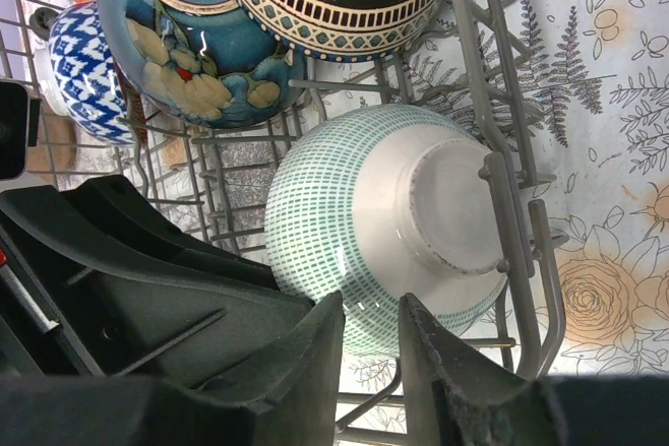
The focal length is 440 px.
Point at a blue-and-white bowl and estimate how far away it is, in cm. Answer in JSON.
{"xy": [81, 61], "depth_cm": 30.1}
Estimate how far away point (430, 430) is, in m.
0.069
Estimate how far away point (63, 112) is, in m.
0.328
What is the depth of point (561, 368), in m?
0.217
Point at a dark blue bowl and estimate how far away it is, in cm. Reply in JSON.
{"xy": [198, 58], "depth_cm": 21.1}
